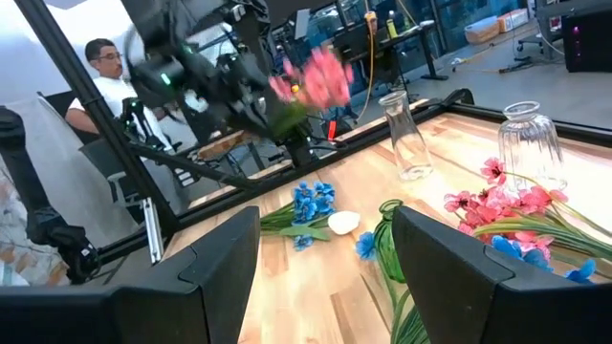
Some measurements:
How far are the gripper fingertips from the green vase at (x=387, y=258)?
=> 22.8 cm
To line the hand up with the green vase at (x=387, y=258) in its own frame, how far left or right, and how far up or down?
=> right: 7.3 cm; down: 13.9 cm
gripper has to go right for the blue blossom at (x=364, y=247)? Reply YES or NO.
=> YES
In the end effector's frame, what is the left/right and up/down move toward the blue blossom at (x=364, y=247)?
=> right: 5.8 cm; down: 15.3 cm
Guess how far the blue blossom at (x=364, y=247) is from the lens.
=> 35.7 cm
